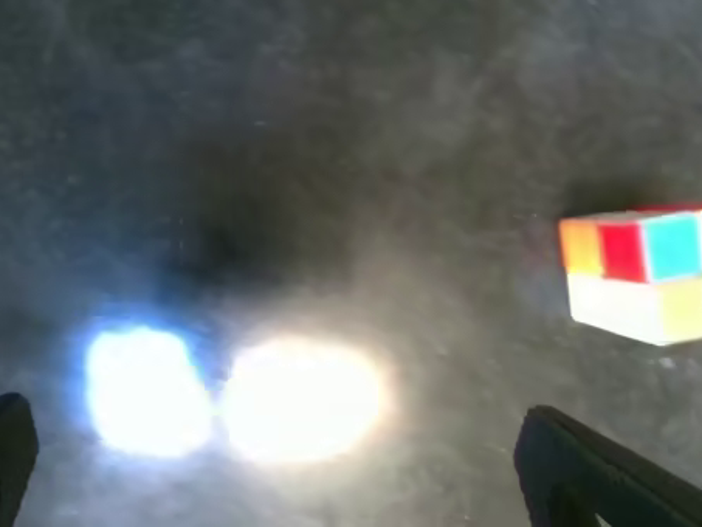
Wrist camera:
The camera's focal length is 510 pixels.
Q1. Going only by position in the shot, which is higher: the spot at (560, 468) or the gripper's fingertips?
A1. In the shot, the gripper's fingertips appear higher than the spot at (560, 468).

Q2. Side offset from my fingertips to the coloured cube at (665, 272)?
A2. About 152 millimetres right, I think.

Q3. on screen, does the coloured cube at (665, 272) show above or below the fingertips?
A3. In the frame, the coloured cube at (665, 272) is above the fingertips.

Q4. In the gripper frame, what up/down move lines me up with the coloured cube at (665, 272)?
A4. You'd move 27 millimetres down.

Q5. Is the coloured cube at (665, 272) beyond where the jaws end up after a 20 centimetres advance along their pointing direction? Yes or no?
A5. No.

